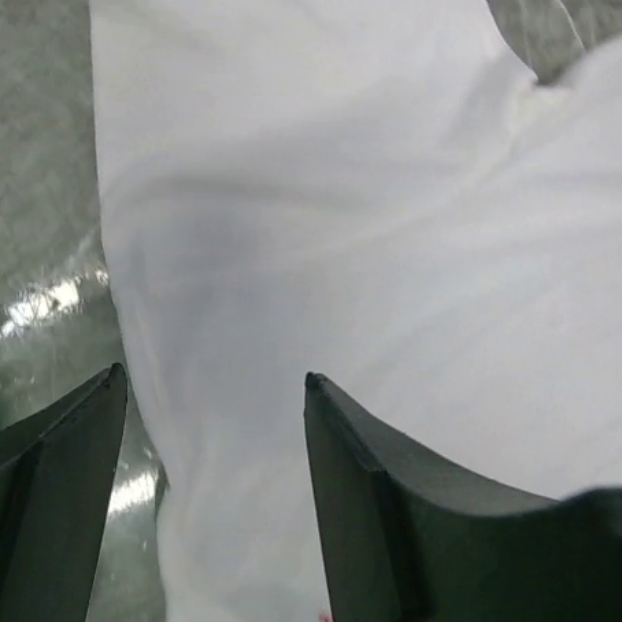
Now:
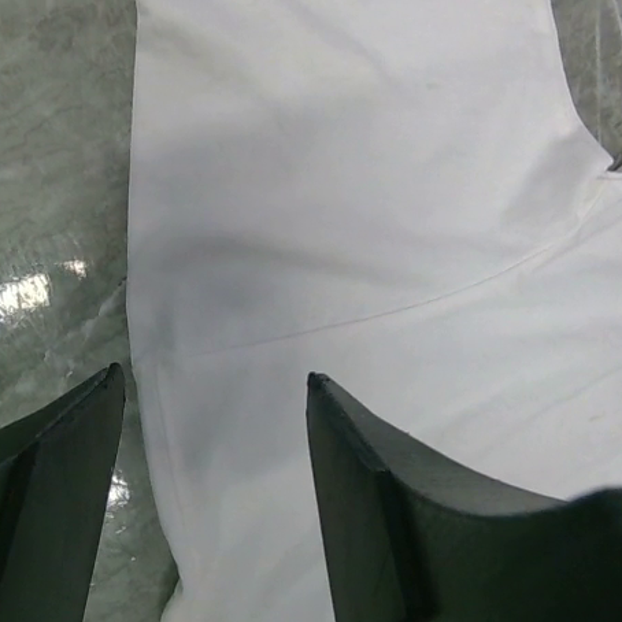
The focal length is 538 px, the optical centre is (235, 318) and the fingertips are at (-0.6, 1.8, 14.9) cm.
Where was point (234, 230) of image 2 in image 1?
[195, 170]
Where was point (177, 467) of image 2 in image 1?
[157, 381]
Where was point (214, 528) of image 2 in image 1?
[196, 437]
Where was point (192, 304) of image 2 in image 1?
[161, 237]
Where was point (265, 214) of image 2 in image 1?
[220, 153]
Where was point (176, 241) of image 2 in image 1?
[141, 182]
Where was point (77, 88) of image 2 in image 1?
[43, 54]
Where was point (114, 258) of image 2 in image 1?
[88, 200]
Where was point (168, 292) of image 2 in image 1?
[138, 227]
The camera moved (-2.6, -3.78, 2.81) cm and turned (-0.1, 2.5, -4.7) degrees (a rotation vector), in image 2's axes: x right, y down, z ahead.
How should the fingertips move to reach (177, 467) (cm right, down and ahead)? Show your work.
Same point in image 1: (157, 381)
Lens distortion: small
Corrected for the turn = (157, 381) rotated by (0.1, -2.5, 4.7) degrees = (128, 373)
Shift in y = 373 - 467 = -94 px
Pixels from centre = 373 - 318 = 55 px
Depth = (focal length * move down - pixels from centre * move ahead) / shift = (538 * (-3.78) - 55 * 2.81) / (-94) = (-2033.64 - 154.55) / (-94) = -2188.19 / (-94) = 23.3 cm
Right of the camera = (x - centre x) * depth / focal length = (177 - 235) * 23.3 / 538 = -2.5 cm
Down from the camera = (y - centre y) * depth / focal length = (467 - 318) * 23.3 / 538 = 6.5 cm
Offset = (right, down, depth) - fingertips = (-2.5, 6.5, 23.3) - (-0.6, 1.8, 14.9) = (-1.9, 4.7, 8.4) cm
Would the fingertips close on that exact spot? no
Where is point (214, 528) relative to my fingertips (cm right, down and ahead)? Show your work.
Same point in image 1: (196, 437)
Lens distortion: small
Corrected for the turn = (196, 437) rotated by (0.1, -2.5, 4.7) degrees = (163, 432)
Shift in y = 432 - 528 = -96 px
Pixels from centre = 432 - 318 = 114 px
Depth = (focal length * move down - pixels from centre * move ahead) / shift = (538 * (-3.78) - 114 * 2.81) / (-96) = (-2033.64 - 320.34) / (-96) = -2353.98 / (-96) = 24.5 cm
Right of the camera = (x - centre x) * depth / focal length = (214 - 235) * 24.5 / 538 = -1.0 cm
Down from the camera = (y - centre y) * depth / focal length = (528 - 318) * 24.5 / 538 = 9.6 cm
Offset = (right, down, depth) - fingertips = (-1.0, 9.6, 24.5) - (-0.6, 1.8, 14.9) = (-0.4, 7.8, 9.6) cm
Would the fingertips close on that exact spot? no
